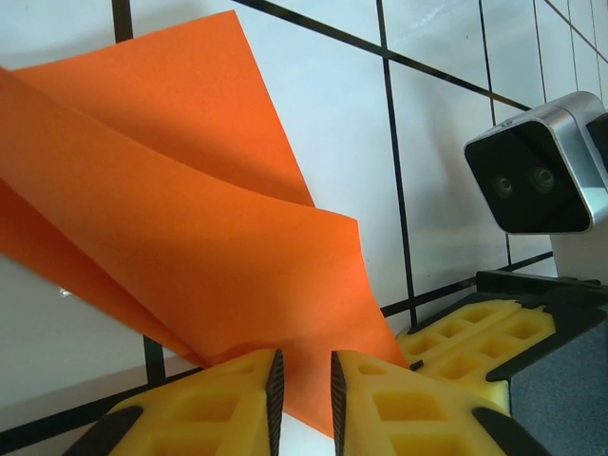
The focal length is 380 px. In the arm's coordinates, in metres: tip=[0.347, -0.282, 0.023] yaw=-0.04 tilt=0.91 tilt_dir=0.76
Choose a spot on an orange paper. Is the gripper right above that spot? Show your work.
Orange paper: at (155, 195)
Spot straight below the gripper: (303, 366)
Offset right in the picture ≈ -0.041 m
Offset up in the picture ≈ 0.037 m
Picture right, in the arm's axes = (cos(yaw), sin(yaw)) = (cos(-0.04), sin(-0.04)) = (0.999, -0.040)
Picture up, in the arm's axes = (-sin(yaw), cos(yaw)) = (0.040, 0.999)
Move = offset right × picture right + offset up × picture up = -0.041 × (0.999, -0.040) + 0.037 × (0.040, 0.999) = (-0.039, 0.039) m
New position = tip + move = (0.347, -0.282) + (-0.039, 0.039) = (0.308, -0.243) m
Distance to move = √((-0.039)² + 0.039²) = 0.055 m
Lined up (within 0.02 m)? 0.055 ≥ 0.02, so no
